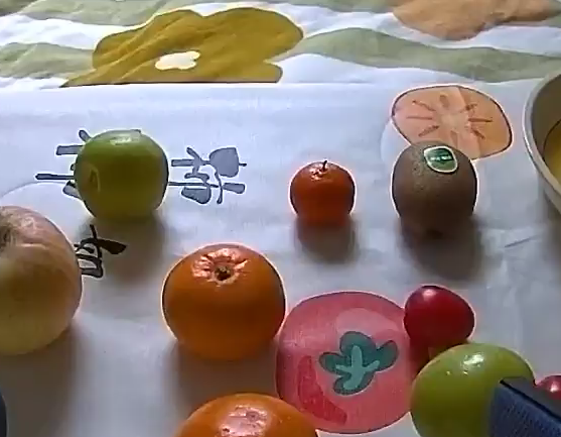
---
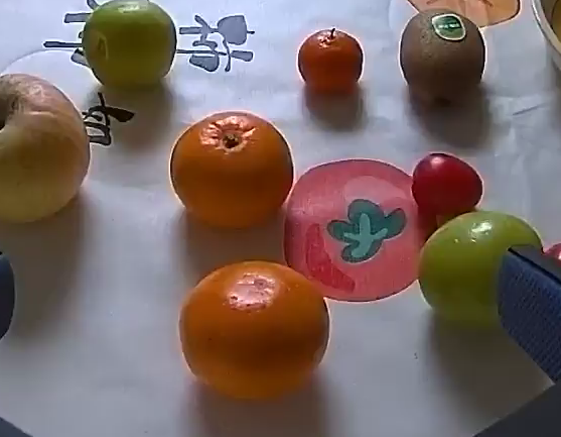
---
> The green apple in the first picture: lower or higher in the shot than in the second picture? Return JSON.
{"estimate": "lower"}
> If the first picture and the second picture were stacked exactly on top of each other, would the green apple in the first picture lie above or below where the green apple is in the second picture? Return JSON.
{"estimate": "below"}
